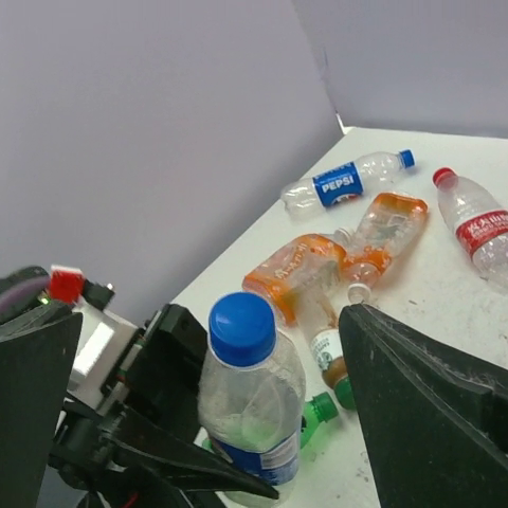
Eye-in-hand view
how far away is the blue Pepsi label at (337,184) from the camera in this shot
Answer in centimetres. 80.1 cm
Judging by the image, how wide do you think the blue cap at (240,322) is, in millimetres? 28 mm
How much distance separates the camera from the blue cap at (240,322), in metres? 0.201 m
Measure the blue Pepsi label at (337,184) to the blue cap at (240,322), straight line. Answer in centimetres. 65.0 cm
